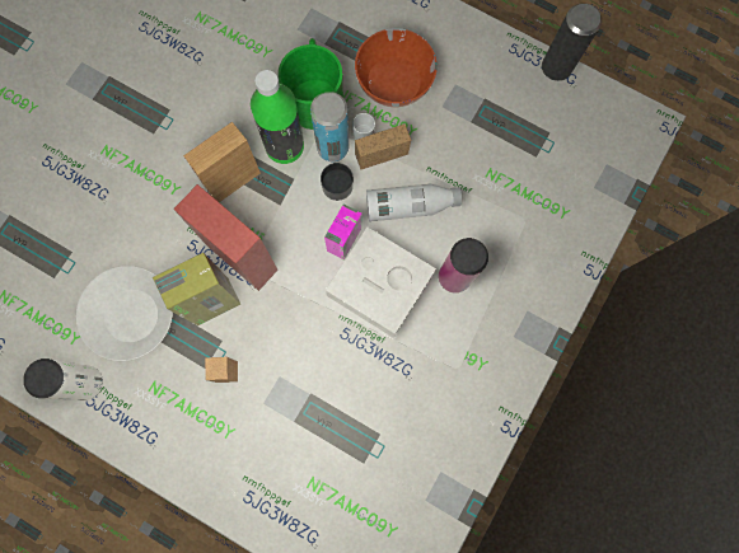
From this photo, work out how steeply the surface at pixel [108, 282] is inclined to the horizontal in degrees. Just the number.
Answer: 43
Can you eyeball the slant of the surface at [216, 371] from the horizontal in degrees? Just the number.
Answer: 1
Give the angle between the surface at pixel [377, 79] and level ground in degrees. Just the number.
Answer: 0
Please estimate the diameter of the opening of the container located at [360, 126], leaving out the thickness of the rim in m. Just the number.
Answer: 0.033
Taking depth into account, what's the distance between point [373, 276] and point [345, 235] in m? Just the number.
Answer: 0.075
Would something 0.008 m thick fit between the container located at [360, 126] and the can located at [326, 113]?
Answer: yes
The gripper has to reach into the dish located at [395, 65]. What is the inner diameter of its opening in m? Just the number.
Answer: 0.126
